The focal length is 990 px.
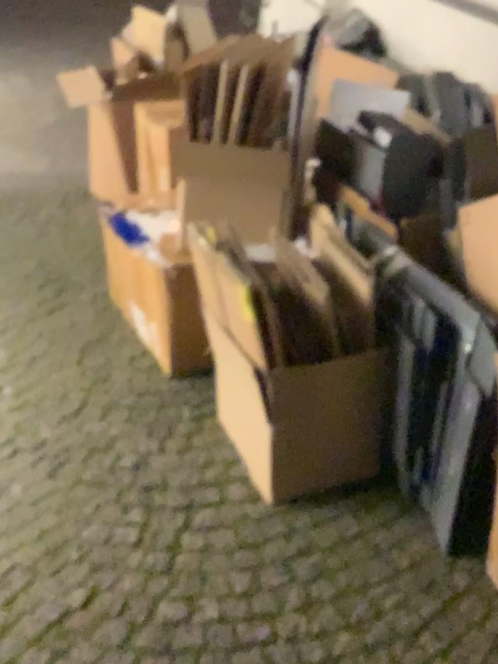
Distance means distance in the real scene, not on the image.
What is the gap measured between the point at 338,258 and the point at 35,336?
1.10 m

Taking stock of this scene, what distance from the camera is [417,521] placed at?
2142 millimetres

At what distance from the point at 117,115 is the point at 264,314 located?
1.77 meters

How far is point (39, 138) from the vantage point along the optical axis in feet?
16.1

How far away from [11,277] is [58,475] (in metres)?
1.17

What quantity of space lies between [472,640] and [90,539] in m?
0.80

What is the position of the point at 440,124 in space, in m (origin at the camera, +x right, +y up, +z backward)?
(0.46, 0.50, -2.38)

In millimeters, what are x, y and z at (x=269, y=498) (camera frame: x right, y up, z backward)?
(46, -364, -2172)

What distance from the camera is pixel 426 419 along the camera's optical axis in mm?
2050

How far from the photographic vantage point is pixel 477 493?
7.07 feet

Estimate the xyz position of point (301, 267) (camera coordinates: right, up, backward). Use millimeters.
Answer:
(113, 136, -2098)

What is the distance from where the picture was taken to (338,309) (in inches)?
82.5

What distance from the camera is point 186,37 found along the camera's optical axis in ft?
11.8

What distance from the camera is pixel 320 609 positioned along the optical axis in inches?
74.9

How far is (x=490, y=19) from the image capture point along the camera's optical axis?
2.84 m

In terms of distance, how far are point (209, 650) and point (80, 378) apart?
1.06 m

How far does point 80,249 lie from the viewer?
3501mm
